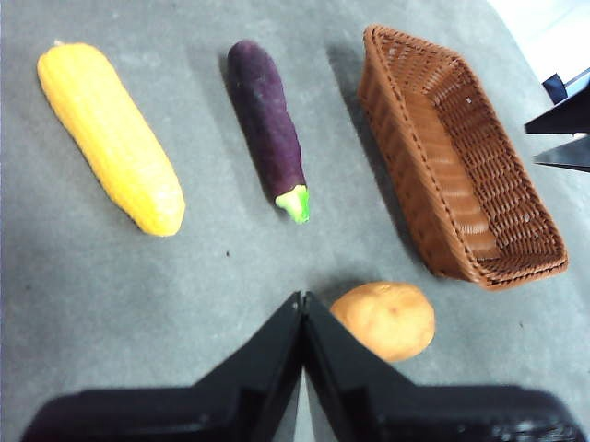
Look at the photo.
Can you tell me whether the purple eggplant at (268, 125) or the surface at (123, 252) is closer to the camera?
surface at (123, 252)

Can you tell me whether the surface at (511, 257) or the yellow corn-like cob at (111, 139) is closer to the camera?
yellow corn-like cob at (111, 139)

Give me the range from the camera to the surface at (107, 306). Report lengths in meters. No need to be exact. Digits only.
0.24

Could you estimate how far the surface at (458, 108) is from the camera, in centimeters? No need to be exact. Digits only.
52

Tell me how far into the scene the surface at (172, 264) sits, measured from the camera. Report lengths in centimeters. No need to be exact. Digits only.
27

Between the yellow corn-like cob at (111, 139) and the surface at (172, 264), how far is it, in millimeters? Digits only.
84

